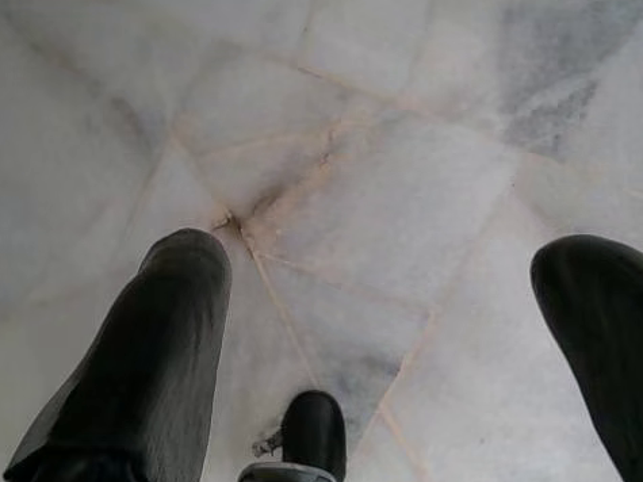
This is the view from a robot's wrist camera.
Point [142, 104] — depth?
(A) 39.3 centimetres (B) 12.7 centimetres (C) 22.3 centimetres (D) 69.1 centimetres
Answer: (D) 69.1 centimetres
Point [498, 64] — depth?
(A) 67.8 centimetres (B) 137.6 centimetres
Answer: (A) 67.8 centimetres
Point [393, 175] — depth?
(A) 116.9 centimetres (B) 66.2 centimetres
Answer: (B) 66.2 centimetres
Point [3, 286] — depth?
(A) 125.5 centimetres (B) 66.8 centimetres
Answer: (B) 66.8 centimetres
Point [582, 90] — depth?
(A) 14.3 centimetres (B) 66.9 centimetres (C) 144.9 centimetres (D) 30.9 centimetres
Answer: (B) 66.9 centimetres
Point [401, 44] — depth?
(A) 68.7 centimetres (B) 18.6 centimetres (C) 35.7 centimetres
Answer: (A) 68.7 centimetres
